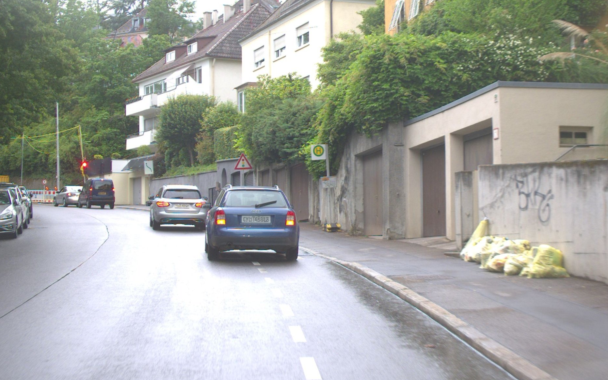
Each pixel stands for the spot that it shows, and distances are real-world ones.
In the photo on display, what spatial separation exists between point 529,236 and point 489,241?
1600 mm

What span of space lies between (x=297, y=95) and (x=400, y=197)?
15.3 m

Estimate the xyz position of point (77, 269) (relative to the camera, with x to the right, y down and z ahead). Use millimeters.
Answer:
(-3802, 1321, 18792)

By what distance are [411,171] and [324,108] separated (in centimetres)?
1002

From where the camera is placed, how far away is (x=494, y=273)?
16120 mm

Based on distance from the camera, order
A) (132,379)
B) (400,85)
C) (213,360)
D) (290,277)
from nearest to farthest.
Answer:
(132,379) → (213,360) → (290,277) → (400,85)

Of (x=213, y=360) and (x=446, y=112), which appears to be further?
(x=446, y=112)

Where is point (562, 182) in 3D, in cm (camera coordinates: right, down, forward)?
(360, -10, 1560)

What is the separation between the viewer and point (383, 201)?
30562mm

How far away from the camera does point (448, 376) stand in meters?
8.51

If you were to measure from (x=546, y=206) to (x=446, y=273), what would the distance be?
1.77 m

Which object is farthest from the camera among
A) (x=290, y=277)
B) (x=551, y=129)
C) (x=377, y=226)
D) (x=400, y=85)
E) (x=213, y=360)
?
(x=377, y=226)

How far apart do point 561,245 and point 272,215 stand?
6274 mm

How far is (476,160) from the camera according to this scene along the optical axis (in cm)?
2409

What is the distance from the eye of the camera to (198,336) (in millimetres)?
10662

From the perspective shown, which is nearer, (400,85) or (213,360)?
(213,360)

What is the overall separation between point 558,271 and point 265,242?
6810 millimetres

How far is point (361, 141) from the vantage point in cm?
3239

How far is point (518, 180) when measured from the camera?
17.8 m

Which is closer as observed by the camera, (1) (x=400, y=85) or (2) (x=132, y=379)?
(2) (x=132, y=379)

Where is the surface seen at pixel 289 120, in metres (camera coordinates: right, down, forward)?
(-0.52, -2.37, 38.73)

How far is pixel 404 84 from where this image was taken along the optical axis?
89.9 feet

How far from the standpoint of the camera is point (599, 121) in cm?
2161
